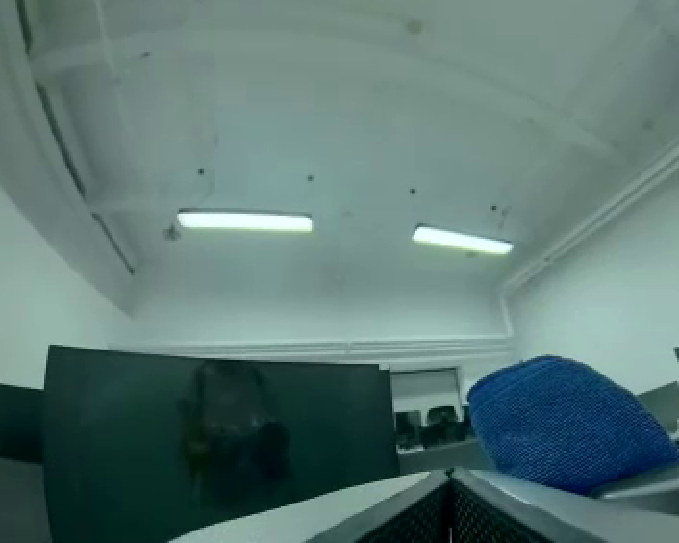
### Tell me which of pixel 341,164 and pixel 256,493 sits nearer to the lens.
pixel 256,493

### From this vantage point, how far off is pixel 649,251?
183 cm

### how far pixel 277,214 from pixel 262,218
14 cm

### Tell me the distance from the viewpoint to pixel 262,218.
270 cm

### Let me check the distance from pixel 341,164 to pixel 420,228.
99 cm

